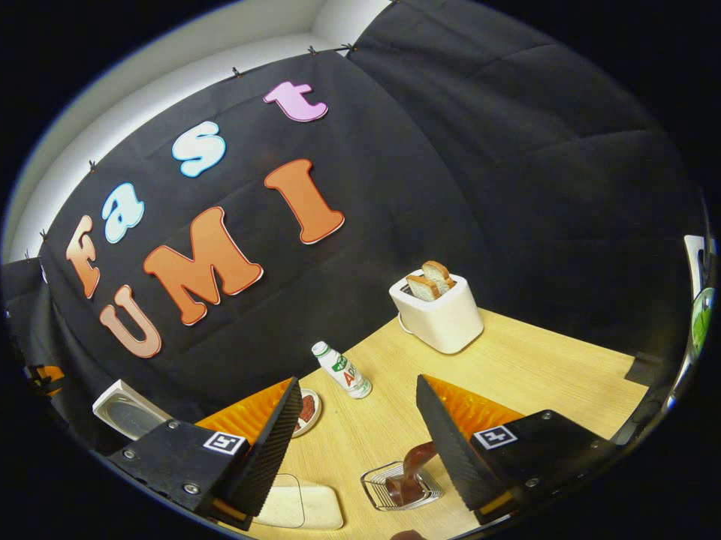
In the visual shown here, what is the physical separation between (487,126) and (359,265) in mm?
684

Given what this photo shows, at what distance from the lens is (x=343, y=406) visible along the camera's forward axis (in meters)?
0.509

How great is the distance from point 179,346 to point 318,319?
558mm

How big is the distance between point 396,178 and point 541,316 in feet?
2.746

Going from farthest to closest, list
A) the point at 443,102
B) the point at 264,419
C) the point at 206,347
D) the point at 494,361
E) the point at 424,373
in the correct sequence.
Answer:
the point at 206,347, the point at 443,102, the point at 424,373, the point at 494,361, the point at 264,419

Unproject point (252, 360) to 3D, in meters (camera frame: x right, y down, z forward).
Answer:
(-0.388, 0.369, 0.757)

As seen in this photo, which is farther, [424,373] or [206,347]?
[206,347]

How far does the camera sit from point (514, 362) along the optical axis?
0.362 m

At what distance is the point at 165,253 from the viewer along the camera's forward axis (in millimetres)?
616

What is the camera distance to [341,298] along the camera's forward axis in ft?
2.690

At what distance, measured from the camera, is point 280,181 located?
70.8cm

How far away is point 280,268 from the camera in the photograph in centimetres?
74.7

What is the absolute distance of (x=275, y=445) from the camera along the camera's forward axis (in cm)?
7.7

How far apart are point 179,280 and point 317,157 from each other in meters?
0.664

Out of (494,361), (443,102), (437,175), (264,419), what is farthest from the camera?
(437,175)

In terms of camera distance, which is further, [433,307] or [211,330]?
[211,330]

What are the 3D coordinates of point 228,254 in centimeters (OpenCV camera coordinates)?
(-41.7, -5.8, 68.9)

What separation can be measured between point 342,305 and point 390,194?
46.8cm

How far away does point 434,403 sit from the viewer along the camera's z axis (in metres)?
0.108

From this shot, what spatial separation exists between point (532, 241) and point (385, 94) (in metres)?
0.806

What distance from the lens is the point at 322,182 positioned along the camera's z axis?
2.460 ft

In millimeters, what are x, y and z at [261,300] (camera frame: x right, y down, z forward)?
(-323, 112, 742)
